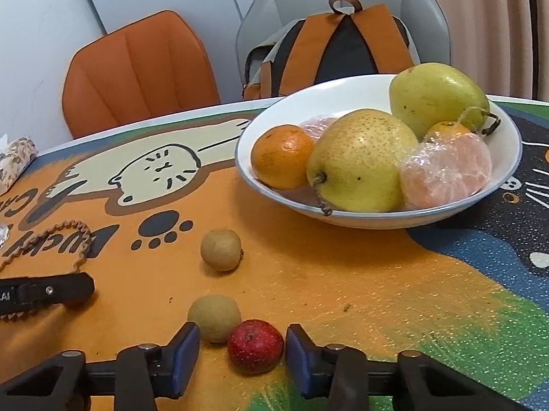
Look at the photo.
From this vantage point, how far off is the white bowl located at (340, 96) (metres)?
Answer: It's roughly 0.287 m from the lens.
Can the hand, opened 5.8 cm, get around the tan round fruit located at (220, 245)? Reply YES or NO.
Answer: YES
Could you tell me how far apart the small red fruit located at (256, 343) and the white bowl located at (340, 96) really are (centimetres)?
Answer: Close to 23.8 cm.
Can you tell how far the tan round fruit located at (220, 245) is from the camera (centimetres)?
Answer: The camera is 20.7 cm from the tan round fruit located at (220, 245).
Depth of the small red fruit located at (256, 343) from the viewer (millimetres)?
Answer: The depth is 152 mm.
